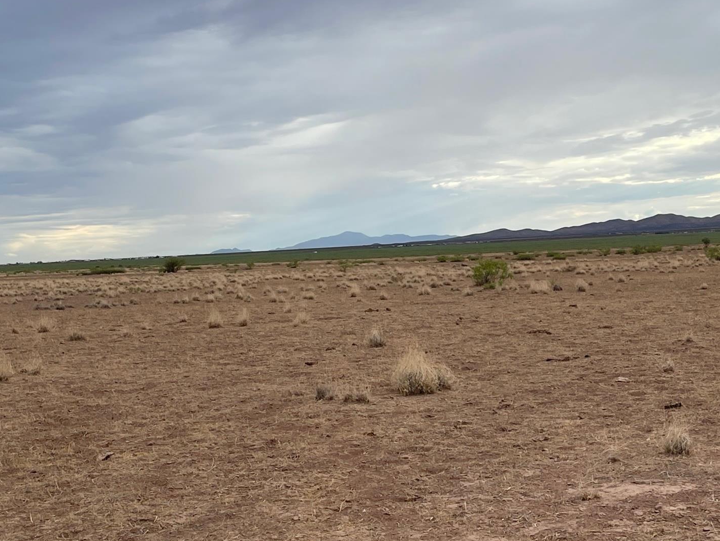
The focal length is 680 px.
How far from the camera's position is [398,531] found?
6455 mm

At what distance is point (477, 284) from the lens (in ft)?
130

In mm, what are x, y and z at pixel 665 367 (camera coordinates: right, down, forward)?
(6088, 1937, 13453)

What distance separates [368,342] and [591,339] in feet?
19.8

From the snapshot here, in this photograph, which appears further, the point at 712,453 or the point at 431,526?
the point at 712,453

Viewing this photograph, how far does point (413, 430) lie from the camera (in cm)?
1020

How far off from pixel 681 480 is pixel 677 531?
1411 millimetres

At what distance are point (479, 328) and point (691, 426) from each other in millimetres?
12218

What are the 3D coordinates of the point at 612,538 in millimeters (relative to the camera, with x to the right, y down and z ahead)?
(2222, 2351, 5979)

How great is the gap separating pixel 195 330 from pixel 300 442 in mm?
15476

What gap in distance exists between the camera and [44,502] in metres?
7.92

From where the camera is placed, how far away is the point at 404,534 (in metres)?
6.38

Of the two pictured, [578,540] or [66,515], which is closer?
[578,540]

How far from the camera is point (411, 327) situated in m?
22.8

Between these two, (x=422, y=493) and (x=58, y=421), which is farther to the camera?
(x=58, y=421)

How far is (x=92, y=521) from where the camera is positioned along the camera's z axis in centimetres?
723

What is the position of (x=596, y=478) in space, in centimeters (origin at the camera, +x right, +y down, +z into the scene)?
(263, 231, 754)

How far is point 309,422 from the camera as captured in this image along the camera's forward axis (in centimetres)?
1099

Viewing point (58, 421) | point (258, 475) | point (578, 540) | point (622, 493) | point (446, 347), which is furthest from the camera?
point (446, 347)

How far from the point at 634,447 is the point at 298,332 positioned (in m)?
15.0

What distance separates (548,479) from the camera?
763 cm

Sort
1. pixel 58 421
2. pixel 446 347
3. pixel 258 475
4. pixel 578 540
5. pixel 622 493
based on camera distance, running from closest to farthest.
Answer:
pixel 578 540 → pixel 622 493 → pixel 258 475 → pixel 58 421 → pixel 446 347

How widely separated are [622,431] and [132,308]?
96.8 ft
